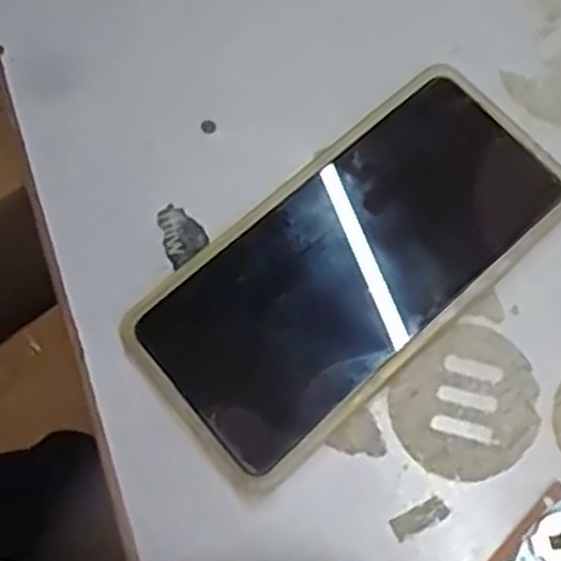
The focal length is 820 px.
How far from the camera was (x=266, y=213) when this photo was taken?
31.7 cm

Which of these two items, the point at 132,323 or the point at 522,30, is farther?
the point at 522,30

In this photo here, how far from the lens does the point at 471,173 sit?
314 mm

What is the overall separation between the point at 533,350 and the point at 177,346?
132mm

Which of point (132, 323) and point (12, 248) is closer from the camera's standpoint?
point (132, 323)

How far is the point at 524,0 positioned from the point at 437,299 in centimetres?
14.8

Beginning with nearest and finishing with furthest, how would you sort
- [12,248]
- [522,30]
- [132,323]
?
[132,323] → [522,30] → [12,248]

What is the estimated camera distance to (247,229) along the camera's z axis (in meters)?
0.315

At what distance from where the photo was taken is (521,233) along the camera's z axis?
0.305m

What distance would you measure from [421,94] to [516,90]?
0.046 metres

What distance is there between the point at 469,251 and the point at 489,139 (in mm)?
47

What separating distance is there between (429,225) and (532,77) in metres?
0.086

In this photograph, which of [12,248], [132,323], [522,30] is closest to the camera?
[132,323]

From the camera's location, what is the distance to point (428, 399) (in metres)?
0.303

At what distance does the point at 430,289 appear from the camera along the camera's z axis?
30.2cm

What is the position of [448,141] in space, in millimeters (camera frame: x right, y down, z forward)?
(66, -55, 316)

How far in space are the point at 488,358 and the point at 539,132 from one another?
98 mm

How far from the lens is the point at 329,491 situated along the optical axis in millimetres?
299

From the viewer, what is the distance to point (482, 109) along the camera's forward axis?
316 millimetres

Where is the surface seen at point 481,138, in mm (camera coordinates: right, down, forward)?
(80, -56, 315)

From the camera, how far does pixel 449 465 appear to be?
296 millimetres

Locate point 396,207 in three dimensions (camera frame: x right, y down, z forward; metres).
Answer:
(0.045, -0.029, 0.315)
